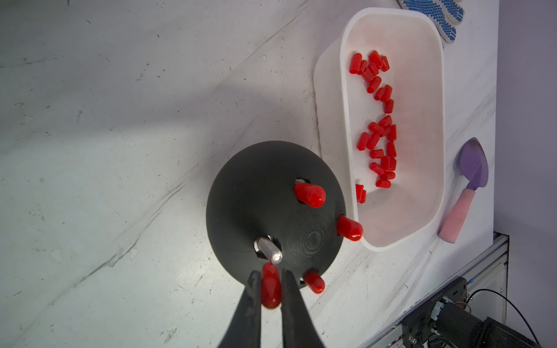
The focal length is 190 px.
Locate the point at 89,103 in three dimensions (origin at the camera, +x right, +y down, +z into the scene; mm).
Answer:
(-157, -54, 166)

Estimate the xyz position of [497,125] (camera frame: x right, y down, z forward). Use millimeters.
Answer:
(545, -106, 476)

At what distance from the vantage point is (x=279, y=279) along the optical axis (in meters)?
0.092

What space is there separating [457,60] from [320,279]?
1.535ft

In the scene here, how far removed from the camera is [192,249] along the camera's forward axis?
0.210m

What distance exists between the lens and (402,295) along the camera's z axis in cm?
36.3

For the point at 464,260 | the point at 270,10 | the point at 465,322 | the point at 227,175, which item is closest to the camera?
the point at 227,175

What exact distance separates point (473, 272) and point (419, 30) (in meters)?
0.536

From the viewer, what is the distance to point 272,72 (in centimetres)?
22.6

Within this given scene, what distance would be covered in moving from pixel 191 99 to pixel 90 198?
0.123 metres

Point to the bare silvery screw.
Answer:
(270, 250)

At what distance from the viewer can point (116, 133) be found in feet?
0.576

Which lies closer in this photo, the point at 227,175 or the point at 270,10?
the point at 227,175

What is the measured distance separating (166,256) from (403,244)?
1.237ft

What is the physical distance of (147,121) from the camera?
7.23 inches

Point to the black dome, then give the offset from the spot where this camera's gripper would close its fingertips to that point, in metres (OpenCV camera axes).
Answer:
(256, 204), offset (-0.011, -0.031, 0.028)

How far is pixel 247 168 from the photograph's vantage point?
5.28 inches

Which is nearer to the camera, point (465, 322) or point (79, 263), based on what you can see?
point (79, 263)

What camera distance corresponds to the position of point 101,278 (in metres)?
0.181
